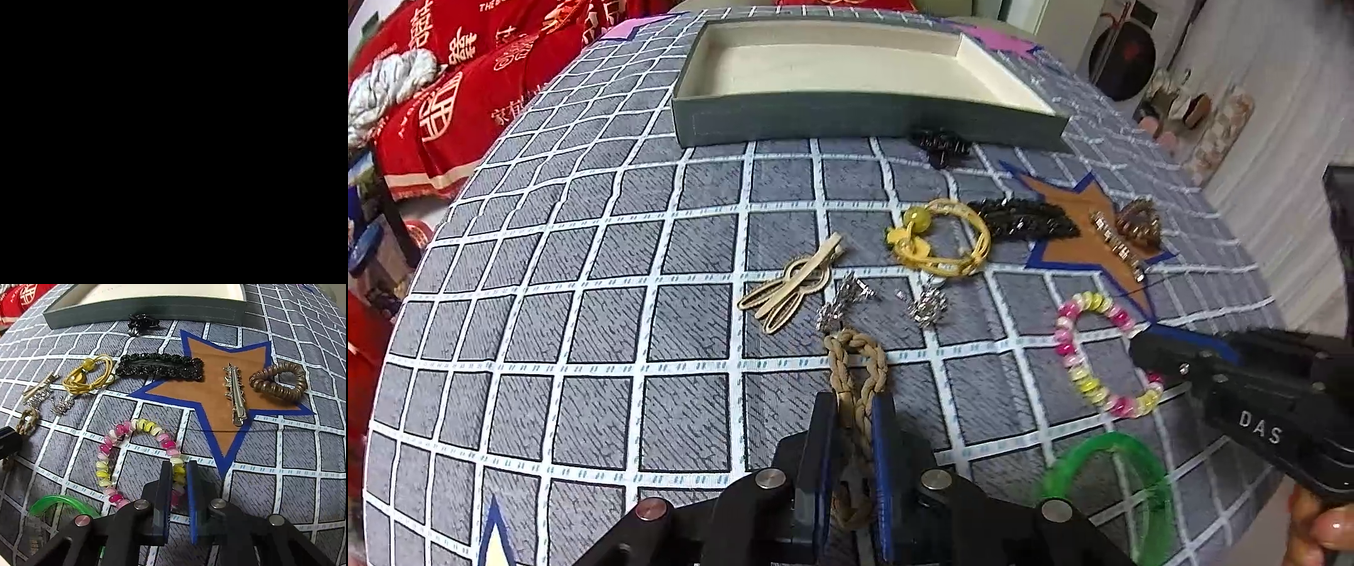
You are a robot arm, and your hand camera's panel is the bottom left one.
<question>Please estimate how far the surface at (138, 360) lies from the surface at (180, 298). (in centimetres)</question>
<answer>8.9 centimetres</answer>
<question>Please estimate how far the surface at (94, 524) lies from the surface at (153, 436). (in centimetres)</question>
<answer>8.8 centimetres</answer>
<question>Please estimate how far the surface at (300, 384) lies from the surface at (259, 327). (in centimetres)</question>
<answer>10.2 centimetres</answer>
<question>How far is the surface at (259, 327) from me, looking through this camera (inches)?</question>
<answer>7.9 inches.</answer>
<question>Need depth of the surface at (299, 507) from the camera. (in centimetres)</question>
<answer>11.0 centimetres, roughly.</answer>
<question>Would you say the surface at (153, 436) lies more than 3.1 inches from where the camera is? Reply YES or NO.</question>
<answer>YES</answer>
